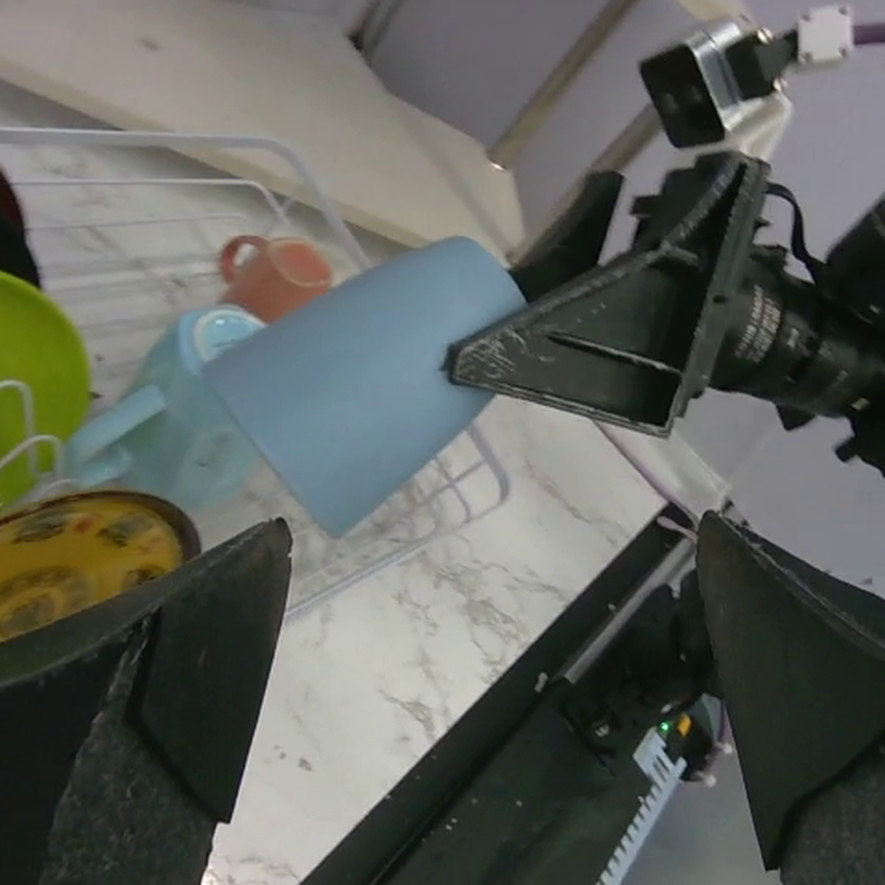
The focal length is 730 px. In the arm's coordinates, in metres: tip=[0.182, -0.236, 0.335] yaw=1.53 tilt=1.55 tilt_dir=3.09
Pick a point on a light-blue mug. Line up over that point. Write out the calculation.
Light-blue mug: at (338, 391)
Going straight down, the gripper lands at: (118, 811)
Error right in the picture ≈ -0.016 m, ignoring height (the point only appears right of the landing spot because of the viewpoint)
Error up in the picture ≈ 0.077 m
Picture right, in the arm's axes = (cos(yaw), sin(yaw)) = (cos(1.53), sin(1.53)) = (0.041, 0.999)
Picture up, in the arm's axes = (-sin(yaw), cos(yaw)) = (-0.999, 0.041)
Move = error right × picture right + error up × picture up = -0.016 × (0.041, 0.999) + 0.077 × (-0.999, 0.041) = (-0.078, -0.013) m
Goal = tip + move = (0.182, -0.236) + (-0.078, -0.013) = (0.104, -0.249) m
Length of the move = √((-0.078)² + (-0.013)²) = 0.079 m
Lined up to begin with (within 0.02 m)? 0.079 ≥ 0.02, so no
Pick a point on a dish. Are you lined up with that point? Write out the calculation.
Dish: at (56, 557)
Going straight down, the gripper lands at: (118, 811)
Error right in the picture ≈ -0.071 m
Error up in the picture ≈ 0.076 m
Picture right, in the arm's axes = (cos(yaw), sin(yaw)) = (cos(1.53), sin(1.53)) = (0.041, 0.999)
Picture up, in the arm's axes = (-sin(yaw), cos(yaw)) = (-0.999, 0.041)
Move = error right × picture right + error up × picture up = -0.071 × (0.041, 0.999) + 0.076 × (-0.999, 0.041) = (-0.079, -0.068) m
Goal = tip + move = (0.182, -0.236) + (-0.079, -0.068) = (0.103, -0.304) m
Length of the move = √((-0.079)² + (-0.068)²) = 0.104 m
Lined up (within 0.02 m)? 0.104 ≥ 0.02, so no
